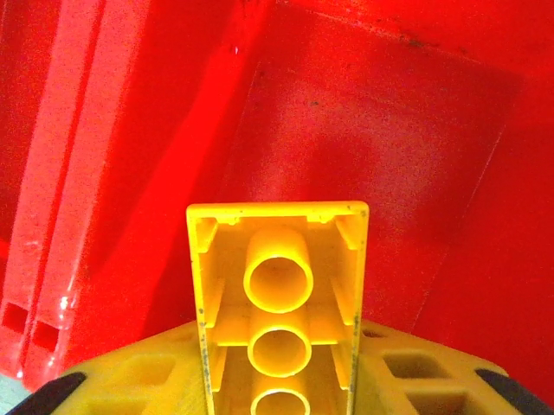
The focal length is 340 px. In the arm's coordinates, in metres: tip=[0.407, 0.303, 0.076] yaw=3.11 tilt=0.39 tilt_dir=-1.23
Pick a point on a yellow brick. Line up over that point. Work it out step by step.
Yellow brick: at (277, 285)
Where the gripper would land: (278, 336)
Gap right in the picture ~ 0.002 m
Gap up in the picture ~ 0.020 m
Picture right, in the arm's axes = (cos(yaw), sin(yaw)) = (cos(3.11), sin(3.11)) = (-1.000, 0.032)
Picture up, in the arm's axes = (-sin(yaw), cos(yaw)) = (-0.032, -1.000)
Move = gap right * picture right + gap up * picture up = 0.002 * (-1.000, 0.032) + 0.020 * (-0.032, -1.000) = (-0.003, -0.020) m
Goal = tip + move = (0.407, 0.303) + (-0.003, -0.020) = (0.404, 0.283) m
Length of the move = sqrt((-0.003)**2 + (-0.020)**2) = 0.02022 m
Lined up before moving (within 0.02 m)? 0.02022 >= 0.02, so no
